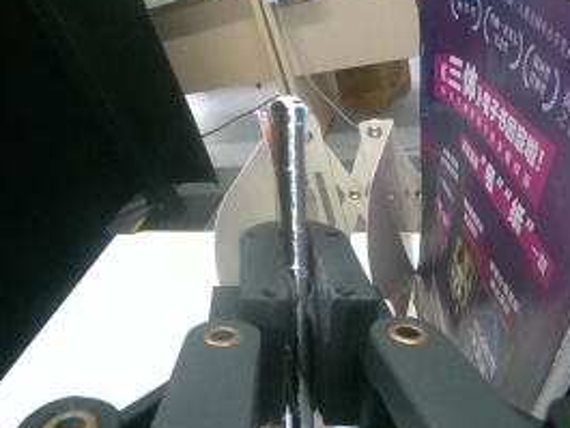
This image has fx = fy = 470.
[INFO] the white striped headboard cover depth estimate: not visible
